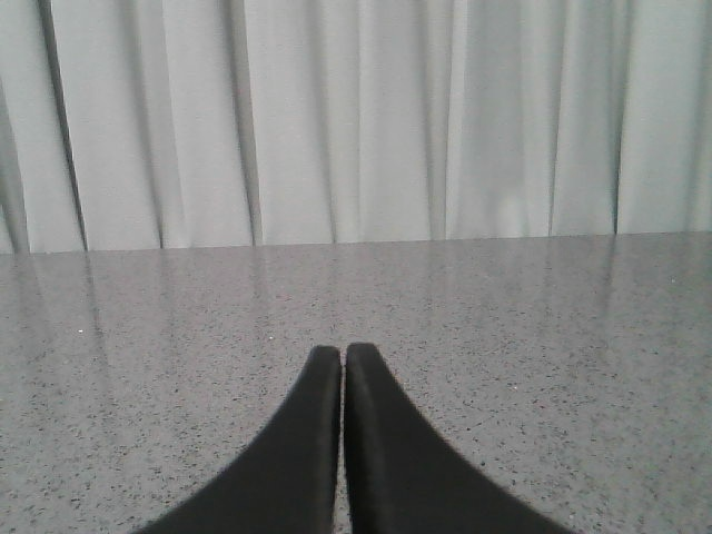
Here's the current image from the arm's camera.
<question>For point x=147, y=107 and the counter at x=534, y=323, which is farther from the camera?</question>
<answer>point x=147, y=107</answer>
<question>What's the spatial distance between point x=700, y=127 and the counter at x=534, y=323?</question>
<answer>45.2 cm</answer>
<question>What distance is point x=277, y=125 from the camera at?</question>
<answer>74.9 cm</answer>
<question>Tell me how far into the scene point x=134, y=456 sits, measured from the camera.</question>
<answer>34.4 cm</answer>
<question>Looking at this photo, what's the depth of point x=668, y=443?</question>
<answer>33.0 cm</answer>
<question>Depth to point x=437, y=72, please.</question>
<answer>74.6 cm</answer>
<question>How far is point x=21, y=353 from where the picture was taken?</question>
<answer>49.3 cm</answer>
